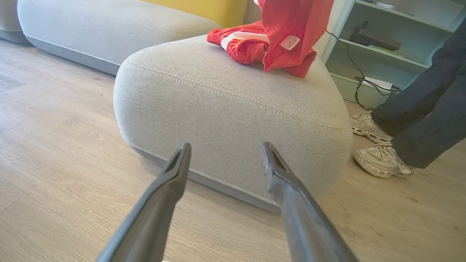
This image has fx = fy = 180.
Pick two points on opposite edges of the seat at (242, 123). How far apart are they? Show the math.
Physical span ≈ 54.1 cm
Edge pixels: (113, 98), (351, 145)
Span in the image = √((351 - 113)² + (145 - 98)²) = 243 px
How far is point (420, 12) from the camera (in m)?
1.062
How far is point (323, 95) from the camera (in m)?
0.369
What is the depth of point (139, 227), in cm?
6.2
